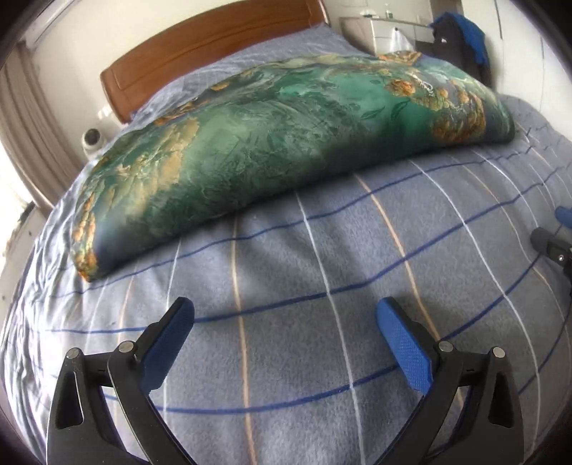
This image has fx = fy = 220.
Identify whichever of the surface at (x=188, y=324) and the surface at (x=176, y=180) lies farther from the camera.
surface at (x=176, y=180)
Which of the surface at (x=384, y=135) and the surface at (x=212, y=214) is the camera farther from?
surface at (x=212, y=214)
How far is the surface at (x=324, y=152) from me, looking through this camera? [m]
0.136
